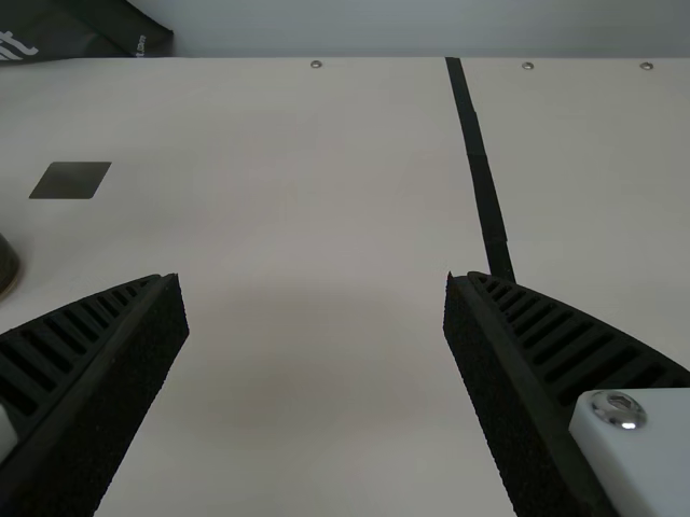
(1) What's nearer the camera in this picture, the spot at pixel <356, 30> or the spot at pixel <30, 185>?
Solution: spot at pixel <30, 185>
(2) Who's closer to the camera, the spot at pixel <115, 195> or the spot at pixel <578, 63>?
Solution: spot at pixel <115, 195>
(3) What's the straight distance from the spot at pixel <272, 27> over to the spot at pixel <60, 226>, in centimetres? Number only.
Solution: 34.7
(4) Depth to the spot at pixel <272, 27>, please. (Unit: centimetres) Number only.
Solution: 52.0
(5) Find the distance between the spot at pixel <60, 226> and the camera. (Unit: centimetres) Number only.
Solution: 33.6
(6) Please report the distance between the lens and the spot at pixel <49, 330>. (Unit: centimetres) Number only.
Solution: 9.1
